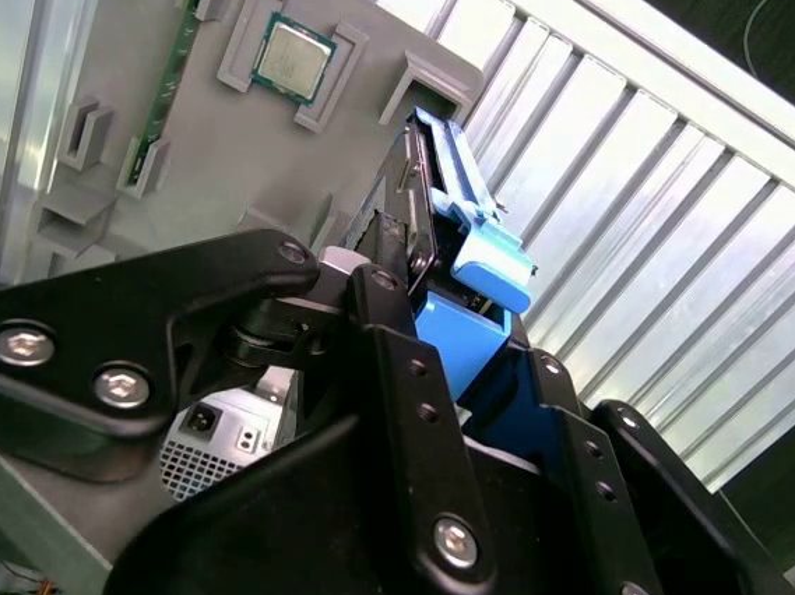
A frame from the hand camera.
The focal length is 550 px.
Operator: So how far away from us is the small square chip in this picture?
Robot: 30.0 cm
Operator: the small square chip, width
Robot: 3.5 cm
